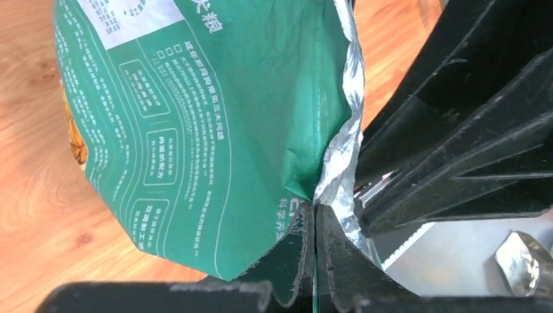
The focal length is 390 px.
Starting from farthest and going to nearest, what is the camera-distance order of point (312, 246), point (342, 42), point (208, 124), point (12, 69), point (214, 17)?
point (12, 69), point (208, 124), point (214, 17), point (342, 42), point (312, 246)

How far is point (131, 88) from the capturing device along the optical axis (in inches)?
8.45

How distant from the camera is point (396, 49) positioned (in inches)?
22.16

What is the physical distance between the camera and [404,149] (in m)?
0.144

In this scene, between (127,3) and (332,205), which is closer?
(332,205)

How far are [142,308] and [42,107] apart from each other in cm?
43.2

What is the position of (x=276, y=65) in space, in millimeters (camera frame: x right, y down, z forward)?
(1, -34, 145)

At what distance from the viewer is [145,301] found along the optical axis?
3.4 centimetres

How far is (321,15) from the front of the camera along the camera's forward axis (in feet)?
0.402

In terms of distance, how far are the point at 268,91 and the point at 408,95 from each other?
0.174ft

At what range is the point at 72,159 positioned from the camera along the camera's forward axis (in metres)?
0.413

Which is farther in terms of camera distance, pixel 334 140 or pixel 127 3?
pixel 127 3

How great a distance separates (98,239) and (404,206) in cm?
37.9

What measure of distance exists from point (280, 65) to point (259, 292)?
0.118m

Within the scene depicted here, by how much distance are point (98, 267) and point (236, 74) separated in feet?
1.128

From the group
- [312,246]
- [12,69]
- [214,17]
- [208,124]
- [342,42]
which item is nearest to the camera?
[312,246]

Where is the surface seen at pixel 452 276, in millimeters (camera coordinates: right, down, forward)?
(302, 205, 622)

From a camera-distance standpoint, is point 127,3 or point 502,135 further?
point 127,3

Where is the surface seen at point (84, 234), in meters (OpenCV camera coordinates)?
(-0.198, 0.081, 0.419)

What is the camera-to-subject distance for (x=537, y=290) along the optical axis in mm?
663

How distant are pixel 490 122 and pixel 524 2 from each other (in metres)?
0.043

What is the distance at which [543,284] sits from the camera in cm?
66.2

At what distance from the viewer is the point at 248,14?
15.2 centimetres
